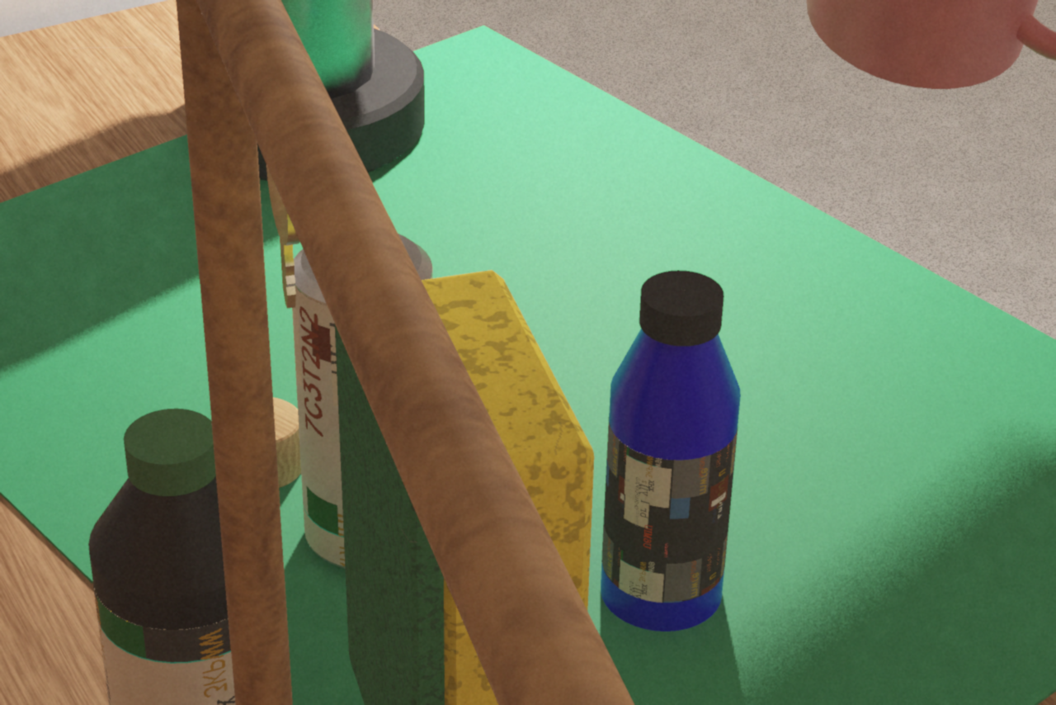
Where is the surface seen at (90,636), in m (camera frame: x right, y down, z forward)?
(-0.169, 0.109, 0.820)

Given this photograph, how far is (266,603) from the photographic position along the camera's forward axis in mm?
601

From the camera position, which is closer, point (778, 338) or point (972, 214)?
point (778, 338)

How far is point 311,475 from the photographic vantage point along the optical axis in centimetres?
83.0

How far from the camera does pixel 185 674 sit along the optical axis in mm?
711

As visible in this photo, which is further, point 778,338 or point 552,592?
point 778,338

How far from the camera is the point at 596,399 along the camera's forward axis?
3.112ft

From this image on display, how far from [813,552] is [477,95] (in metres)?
0.41

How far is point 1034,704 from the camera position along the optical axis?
797 mm

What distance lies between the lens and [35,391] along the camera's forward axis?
3.104ft

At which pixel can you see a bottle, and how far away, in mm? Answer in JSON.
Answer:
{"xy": [163, 570], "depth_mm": 690}

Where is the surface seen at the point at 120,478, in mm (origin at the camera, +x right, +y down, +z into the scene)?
(-172, 53, 897)

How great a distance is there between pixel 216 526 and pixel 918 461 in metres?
0.35

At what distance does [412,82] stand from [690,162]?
152mm

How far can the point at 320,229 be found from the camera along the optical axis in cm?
37.7

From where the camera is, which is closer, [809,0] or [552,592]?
[552,592]

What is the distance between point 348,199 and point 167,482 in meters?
0.32

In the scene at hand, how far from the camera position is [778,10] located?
283.0 cm
